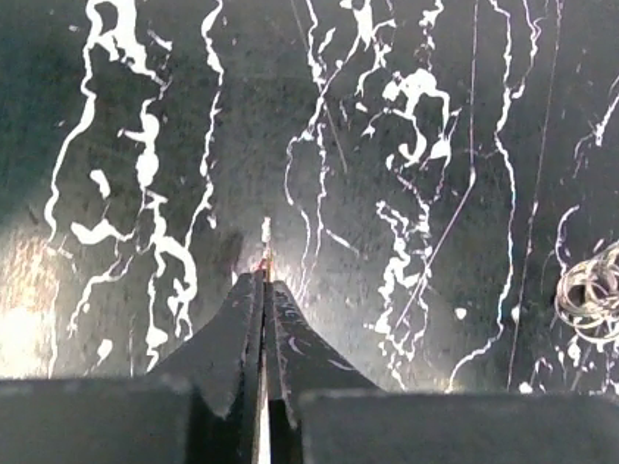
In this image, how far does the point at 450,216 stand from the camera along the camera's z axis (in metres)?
0.259

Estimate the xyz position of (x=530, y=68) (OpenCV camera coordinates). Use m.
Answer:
(0.100, -0.075, 0.265)

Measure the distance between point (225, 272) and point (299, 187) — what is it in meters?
0.048

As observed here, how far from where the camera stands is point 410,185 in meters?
0.255

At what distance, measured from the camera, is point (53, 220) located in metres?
0.225

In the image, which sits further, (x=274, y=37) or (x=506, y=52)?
(x=506, y=52)

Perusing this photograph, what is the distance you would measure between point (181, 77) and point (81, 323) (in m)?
0.109

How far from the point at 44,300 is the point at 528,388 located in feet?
0.711

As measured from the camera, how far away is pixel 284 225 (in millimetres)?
244

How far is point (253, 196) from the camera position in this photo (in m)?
0.241

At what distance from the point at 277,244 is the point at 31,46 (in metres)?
0.128

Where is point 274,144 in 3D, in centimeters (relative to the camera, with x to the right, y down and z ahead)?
(-1.5, -3.7, 24.2)

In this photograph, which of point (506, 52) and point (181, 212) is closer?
point (181, 212)

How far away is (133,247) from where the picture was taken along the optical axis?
0.759ft

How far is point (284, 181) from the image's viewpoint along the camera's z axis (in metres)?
0.243

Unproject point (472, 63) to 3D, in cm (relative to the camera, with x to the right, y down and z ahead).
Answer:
(7.3, -7.5, 25.9)

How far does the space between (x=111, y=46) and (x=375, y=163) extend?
121 millimetres

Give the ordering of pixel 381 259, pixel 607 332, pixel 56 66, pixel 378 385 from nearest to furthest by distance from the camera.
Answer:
pixel 378 385 < pixel 56 66 < pixel 381 259 < pixel 607 332

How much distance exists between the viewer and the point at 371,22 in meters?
0.249

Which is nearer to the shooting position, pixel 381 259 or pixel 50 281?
pixel 50 281

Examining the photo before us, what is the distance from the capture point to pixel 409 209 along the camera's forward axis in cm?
25.5

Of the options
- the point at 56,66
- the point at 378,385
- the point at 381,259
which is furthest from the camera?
the point at 381,259

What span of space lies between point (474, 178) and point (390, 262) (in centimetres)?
5.4
